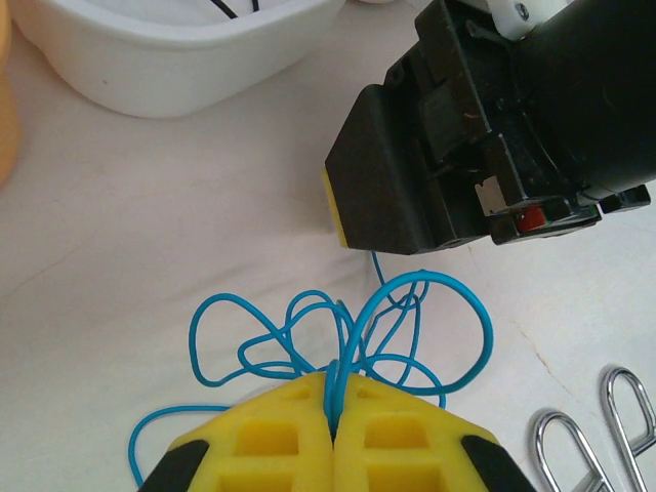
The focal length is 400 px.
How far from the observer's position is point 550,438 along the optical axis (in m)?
0.210

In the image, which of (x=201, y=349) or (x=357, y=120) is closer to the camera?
(x=357, y=120)

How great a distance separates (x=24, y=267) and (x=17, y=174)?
3.6cm

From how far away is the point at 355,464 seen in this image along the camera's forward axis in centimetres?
5.7

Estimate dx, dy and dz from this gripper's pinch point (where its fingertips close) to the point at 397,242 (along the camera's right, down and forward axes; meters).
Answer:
(0.020, -0.036, 0.036)

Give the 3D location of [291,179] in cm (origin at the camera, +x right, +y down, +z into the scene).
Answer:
(-1.8, -3.2, 19.8)

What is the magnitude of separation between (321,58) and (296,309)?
0.146 metres

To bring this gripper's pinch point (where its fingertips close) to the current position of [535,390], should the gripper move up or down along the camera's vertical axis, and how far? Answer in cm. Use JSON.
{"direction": "down", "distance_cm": 4.4}

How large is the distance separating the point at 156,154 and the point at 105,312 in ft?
0.230

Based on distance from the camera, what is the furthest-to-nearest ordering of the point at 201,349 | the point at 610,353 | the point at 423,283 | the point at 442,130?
the point at 610,353
the point at 423,283
the point at 201,349
the point at 442,130

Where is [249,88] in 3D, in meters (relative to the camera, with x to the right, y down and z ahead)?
(-0.040, -0.080, 0.205)

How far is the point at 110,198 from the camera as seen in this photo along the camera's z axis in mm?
161

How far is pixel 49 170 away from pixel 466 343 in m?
0.204

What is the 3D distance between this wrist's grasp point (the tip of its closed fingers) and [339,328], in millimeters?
85

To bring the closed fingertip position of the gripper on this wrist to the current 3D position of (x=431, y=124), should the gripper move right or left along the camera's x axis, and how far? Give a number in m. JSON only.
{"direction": "right", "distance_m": 0.027}

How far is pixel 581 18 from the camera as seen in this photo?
9.8cm

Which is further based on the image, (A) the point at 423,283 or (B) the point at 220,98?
(A) the point at 423,283

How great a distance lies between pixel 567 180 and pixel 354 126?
0.068 m

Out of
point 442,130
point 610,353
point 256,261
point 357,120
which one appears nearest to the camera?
point 442,130

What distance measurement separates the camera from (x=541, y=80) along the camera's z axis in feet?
0.347

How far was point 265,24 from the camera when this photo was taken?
0.453 feet

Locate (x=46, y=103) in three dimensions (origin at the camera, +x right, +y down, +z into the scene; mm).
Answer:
(-115, -58, 163)

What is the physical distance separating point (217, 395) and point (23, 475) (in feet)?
0.204

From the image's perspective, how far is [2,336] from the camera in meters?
0.134

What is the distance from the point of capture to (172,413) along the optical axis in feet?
0.482

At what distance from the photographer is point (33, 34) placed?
0.146m
